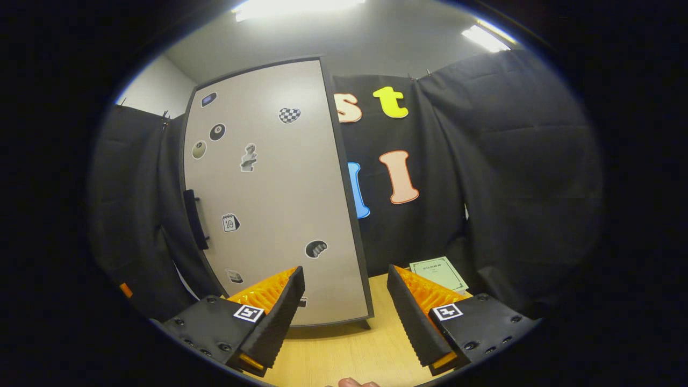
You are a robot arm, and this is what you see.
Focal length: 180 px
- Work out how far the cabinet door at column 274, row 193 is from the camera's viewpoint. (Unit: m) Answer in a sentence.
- The distance between the lens and the cabinet door at column 274, row 193 is 0.319 meters.
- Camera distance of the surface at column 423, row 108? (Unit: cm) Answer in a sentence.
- In this image, the depth of the surface at column 423, row 108 is roughly 78.6 centimeters.
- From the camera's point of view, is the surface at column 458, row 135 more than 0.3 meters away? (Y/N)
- Y.
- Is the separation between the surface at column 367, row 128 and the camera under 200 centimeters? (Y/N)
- Y.
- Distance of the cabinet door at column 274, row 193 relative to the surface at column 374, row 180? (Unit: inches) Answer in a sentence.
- The real-world distance between the surface at column 374, row 180 and the cabinet door at column 274, row 193 is approximately 33.8 inches.
